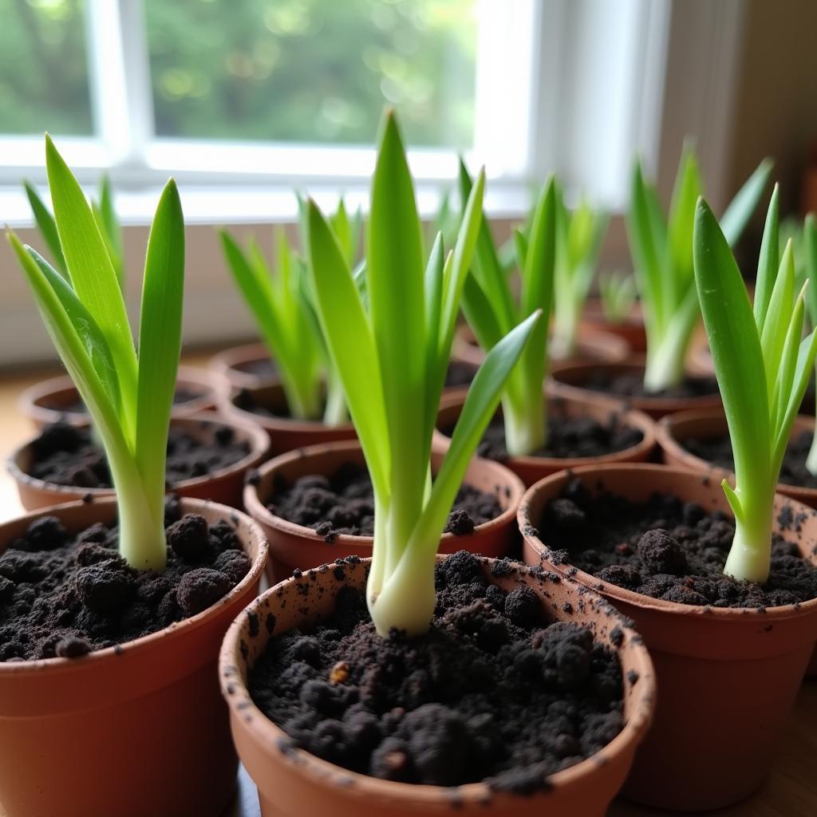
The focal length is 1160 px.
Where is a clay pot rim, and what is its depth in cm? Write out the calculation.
Pixel: (408, 789)
Edge pixels: (231, 714), (649, 717)
Size in the image = √((649 − 231)² + (717 − 714)²) = 418 px
Real size ≈ 9.8 cm
Depth = focal length × real size ÷ size in the image = 1160 × 9.8 ÷ 418 = 27.2 cm
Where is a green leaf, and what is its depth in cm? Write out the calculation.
Pixel: (159, 336)
Edge pixels: (155, 512), (171, 179)
Size in the image = √((171 − 155)² + (512 − 179)²) = 333 px
Real size ≈ 9.6 cm
Depth = focal length × real size ÷ size in the image = 1160 × 9.6 ÷ 333 = 33.4 cm
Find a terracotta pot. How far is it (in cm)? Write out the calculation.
Pixel: (342, 545)
Edge pixels: (246, 511), (516, 506)
Size in the image = √((516 − 246)² + (511 − 506)²) = 270 px
Real size ≈ 9.0 cm
Depth = focal length × real size ÷ size in the image = 1160 × 9.0 ÷ 270 = 38.7 cm
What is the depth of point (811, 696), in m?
0.385
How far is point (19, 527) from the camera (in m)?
0.382
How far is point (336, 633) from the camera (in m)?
0.327
